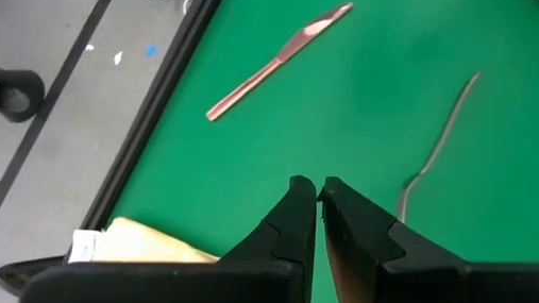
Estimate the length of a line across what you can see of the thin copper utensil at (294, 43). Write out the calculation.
Physical span ≈ 22.5 cm
Endpoints: (207, 115), (345, 3)
Apparent span = √((345 - 207)² + (115 - 3)²) = 178 px
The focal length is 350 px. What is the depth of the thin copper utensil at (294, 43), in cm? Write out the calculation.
Depth = focal length × physical span / apparent span = 350 × 22.5 / 178 = 44.2 cm
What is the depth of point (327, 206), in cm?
9.5
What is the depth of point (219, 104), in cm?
44.3
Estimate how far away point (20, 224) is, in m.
1.488
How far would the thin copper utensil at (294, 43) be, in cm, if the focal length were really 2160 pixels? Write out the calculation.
Depth = focal length × physical span / apparent span = 2160 × 22.5 / 178 = 273.0 cm
